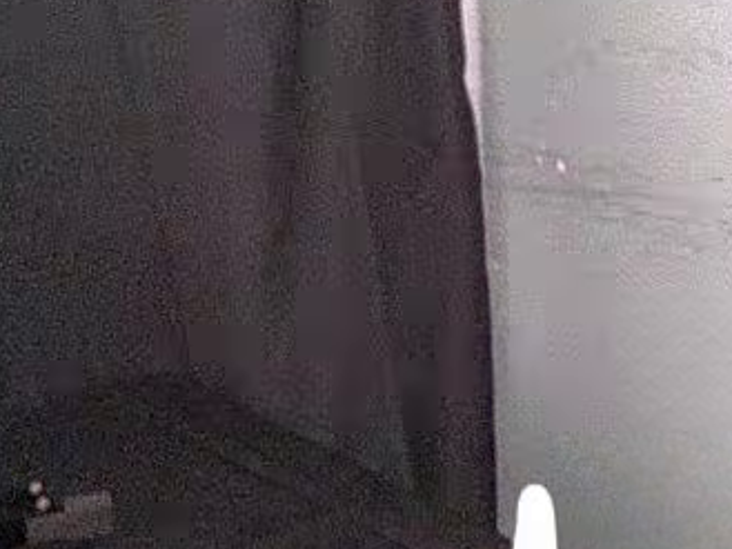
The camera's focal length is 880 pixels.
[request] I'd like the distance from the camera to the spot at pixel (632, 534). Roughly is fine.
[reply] 34 in
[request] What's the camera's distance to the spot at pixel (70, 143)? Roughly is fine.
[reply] 31 in
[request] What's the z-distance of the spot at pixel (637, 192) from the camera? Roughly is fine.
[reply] 30 in
